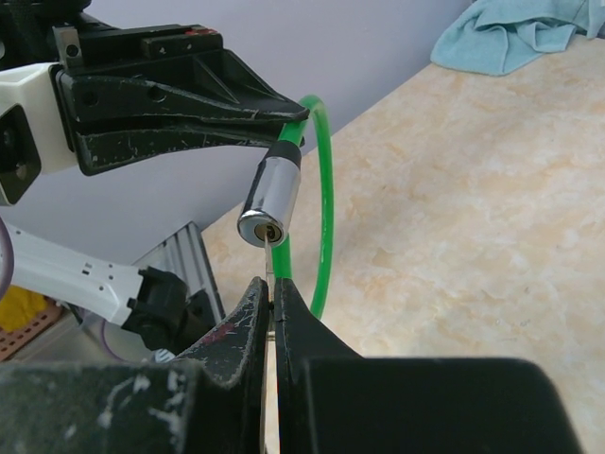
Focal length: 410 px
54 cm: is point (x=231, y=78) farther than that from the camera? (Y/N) N.
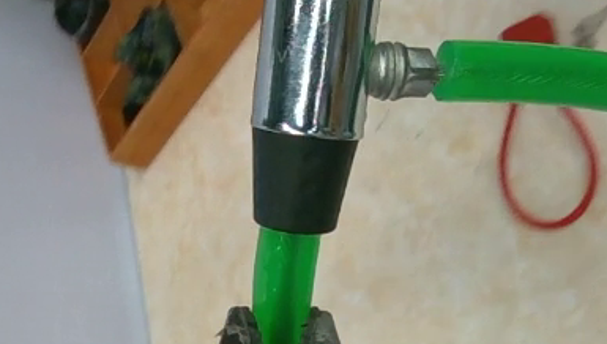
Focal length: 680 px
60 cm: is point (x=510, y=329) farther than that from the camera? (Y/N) N.
